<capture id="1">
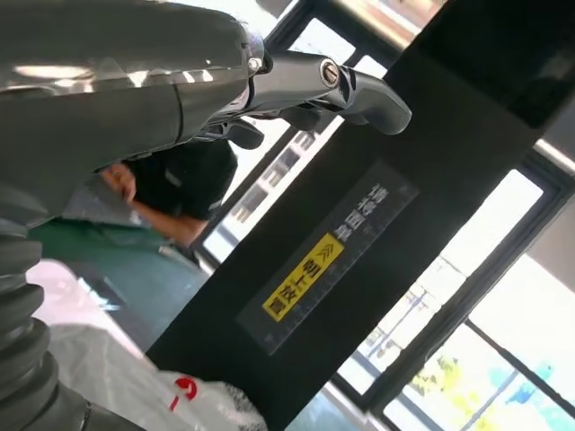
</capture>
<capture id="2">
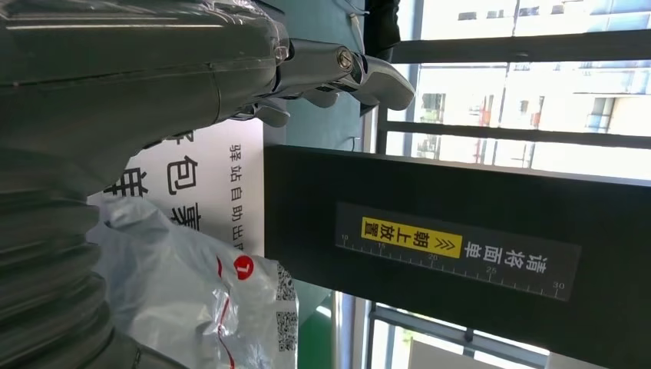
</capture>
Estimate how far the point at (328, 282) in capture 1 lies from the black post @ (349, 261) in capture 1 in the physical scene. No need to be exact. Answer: The 3D distance between the black post @ (349, 261) in capture 1 and the point at (328, 282) in capture 1 comes to 26 mm.
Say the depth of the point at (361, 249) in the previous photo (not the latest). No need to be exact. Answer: The distance between the lens and the point at (361, 249) in the previous photo (not the latest) is 340 mm.
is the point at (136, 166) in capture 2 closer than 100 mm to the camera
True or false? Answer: false
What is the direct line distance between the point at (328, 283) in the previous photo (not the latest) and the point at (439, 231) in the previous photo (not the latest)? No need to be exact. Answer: The actual distance between the point at (328, 283) in the previous photo (not the latest) and the point at (439, 231) in the previous photo (not the latest) is close to 107 mm.
